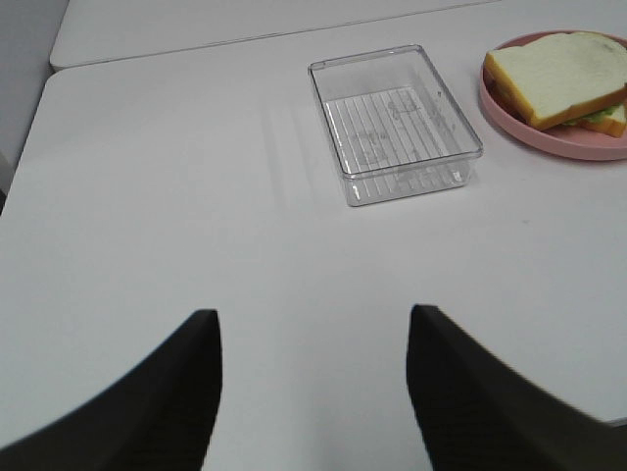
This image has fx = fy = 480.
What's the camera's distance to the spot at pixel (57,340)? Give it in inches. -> About 16 in from the camera.
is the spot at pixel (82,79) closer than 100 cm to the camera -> yes
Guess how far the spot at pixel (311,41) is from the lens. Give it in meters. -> Close to 0.68 m.
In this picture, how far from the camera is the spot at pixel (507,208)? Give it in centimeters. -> The camera is 46 cm from the spot at pixel (507,208).
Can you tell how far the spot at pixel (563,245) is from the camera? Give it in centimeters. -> Roughly 43 cm.
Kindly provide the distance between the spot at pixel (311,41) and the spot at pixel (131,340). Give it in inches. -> That's roughly 18 in.
